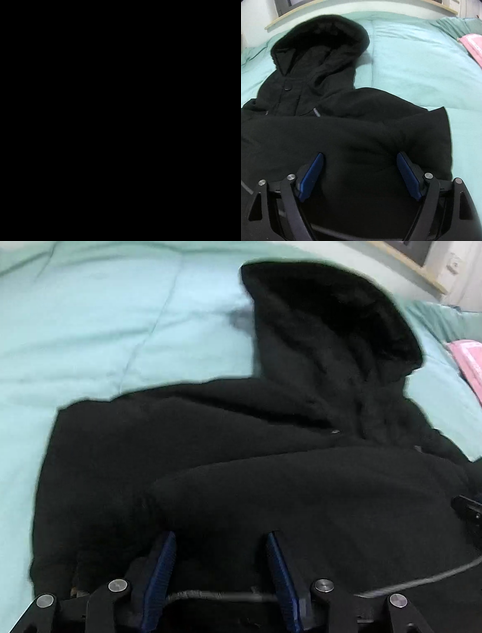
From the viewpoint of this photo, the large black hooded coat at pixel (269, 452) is fourteen centimetres away.
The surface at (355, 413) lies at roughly twenty-two centimetres from the camera.
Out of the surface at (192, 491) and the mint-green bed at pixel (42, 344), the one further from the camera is the mint-green bed at pixel (42, 344).
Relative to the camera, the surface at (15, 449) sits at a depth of fourteen centimetres.
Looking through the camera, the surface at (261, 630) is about eight centimetres away.
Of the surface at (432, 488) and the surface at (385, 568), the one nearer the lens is the surface at (385, 568).
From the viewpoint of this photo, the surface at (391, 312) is twenty-eight centimetres away.
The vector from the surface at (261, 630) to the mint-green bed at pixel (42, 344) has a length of thirty-three centimetres.
